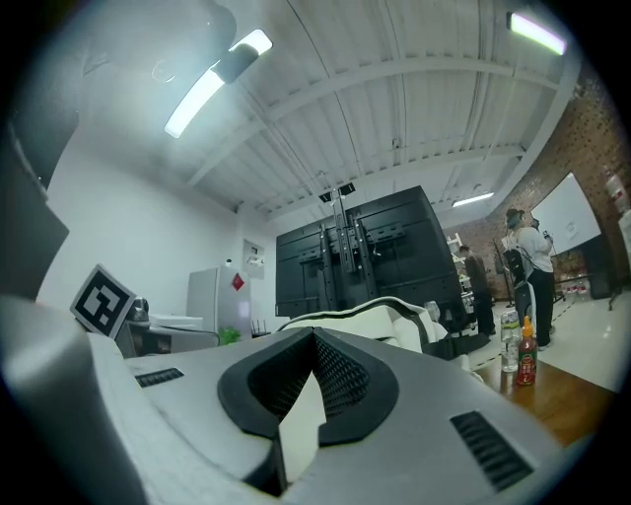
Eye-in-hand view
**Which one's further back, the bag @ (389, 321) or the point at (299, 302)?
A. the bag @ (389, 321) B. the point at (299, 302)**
B. the point at (299, 302)

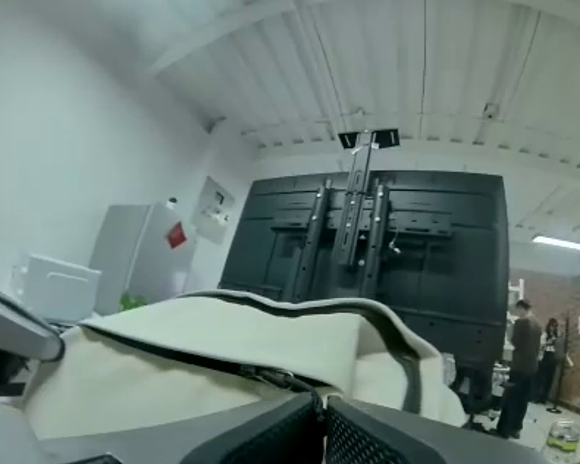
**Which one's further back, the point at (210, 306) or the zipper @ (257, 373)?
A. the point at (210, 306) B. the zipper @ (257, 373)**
A. the point at (210, 306)

